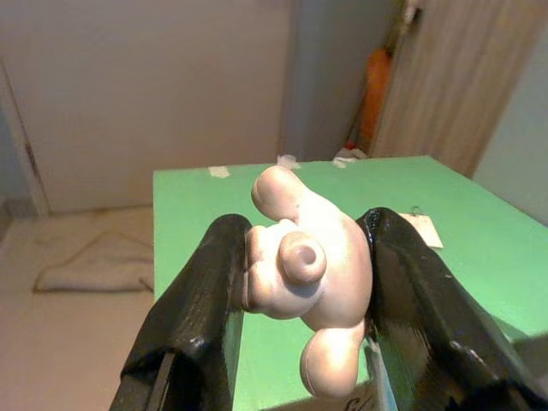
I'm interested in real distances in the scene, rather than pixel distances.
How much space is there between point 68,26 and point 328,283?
113.8 centimetres

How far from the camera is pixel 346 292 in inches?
3.10

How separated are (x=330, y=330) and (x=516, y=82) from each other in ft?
2.417

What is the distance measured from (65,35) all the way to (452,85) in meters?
1.026

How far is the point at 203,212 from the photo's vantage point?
0.529m

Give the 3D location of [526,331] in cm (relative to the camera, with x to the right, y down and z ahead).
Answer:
(27.9, 14.1, 39.0)

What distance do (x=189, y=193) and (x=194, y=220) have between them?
78 mm

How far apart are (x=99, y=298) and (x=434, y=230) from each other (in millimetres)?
876

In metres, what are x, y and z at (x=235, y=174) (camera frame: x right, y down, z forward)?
(-0.077, -0.058, 0.643)

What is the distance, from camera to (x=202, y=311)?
0.060m

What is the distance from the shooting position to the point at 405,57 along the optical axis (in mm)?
994

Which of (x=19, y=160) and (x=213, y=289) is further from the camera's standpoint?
(x=19, y=160)

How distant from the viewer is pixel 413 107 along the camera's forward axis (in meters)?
0.986

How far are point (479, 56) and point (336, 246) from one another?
3.003ft

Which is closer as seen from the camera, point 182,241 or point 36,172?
point 182,241

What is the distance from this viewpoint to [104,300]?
0.958 m

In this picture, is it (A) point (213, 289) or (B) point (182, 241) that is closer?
(A) point (213, 289)

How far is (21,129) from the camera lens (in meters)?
1.036

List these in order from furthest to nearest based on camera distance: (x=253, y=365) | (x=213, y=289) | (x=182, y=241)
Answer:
(x=182, y=241)
(x=253, y=365)
(x=213, y=289)

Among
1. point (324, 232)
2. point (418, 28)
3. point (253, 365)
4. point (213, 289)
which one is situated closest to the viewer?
point (213, 289)

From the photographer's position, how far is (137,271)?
104.0 centimetres

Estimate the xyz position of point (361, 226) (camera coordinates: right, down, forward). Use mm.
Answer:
(22, 5, 92)

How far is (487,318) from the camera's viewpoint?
0.062 m
